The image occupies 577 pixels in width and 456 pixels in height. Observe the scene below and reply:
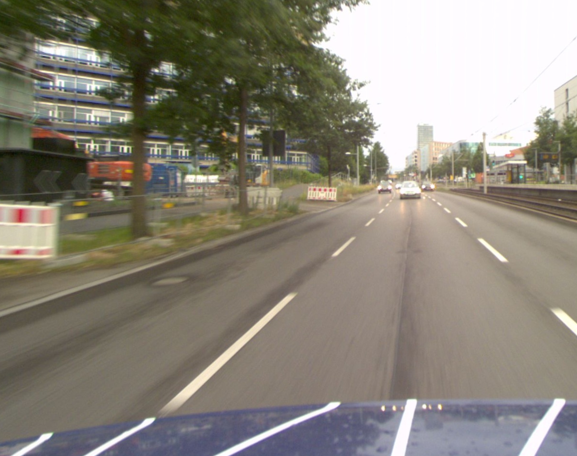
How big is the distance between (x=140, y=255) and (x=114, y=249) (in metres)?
0.59

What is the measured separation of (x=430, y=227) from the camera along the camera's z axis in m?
13.9

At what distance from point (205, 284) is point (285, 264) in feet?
5.68

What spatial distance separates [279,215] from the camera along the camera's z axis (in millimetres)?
19269

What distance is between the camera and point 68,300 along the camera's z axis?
25.6 feet

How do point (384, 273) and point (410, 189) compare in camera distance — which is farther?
point (410, 189)

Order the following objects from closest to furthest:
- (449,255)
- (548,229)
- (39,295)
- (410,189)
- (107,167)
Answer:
(39,295)
(449,255)
(548,229)
(107,167)
(410,189)

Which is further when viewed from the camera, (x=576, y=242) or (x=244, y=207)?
(x=244, y=207)

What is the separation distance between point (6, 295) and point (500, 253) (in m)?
8.38

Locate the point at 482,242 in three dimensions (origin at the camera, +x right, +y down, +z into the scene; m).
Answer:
(4.78, 0.42, 10.06)

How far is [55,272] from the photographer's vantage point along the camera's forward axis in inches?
359

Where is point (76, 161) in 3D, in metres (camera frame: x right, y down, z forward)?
(-8.37, -2.94, 21.48)

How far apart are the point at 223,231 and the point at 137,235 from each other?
9.05 ft

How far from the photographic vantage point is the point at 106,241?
12.4m

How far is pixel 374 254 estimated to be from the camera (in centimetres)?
969

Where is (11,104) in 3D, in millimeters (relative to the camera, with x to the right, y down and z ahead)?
(-10970, -5333, 21909)

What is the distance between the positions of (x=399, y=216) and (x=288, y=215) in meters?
4.76

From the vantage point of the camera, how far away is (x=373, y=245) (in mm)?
10989

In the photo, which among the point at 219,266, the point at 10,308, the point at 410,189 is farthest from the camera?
the point at 410,189

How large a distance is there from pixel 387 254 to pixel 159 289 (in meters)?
4.36

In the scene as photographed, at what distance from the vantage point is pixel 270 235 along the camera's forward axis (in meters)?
14.6

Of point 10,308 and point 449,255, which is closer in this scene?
point 10,308

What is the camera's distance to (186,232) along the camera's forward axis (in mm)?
14340
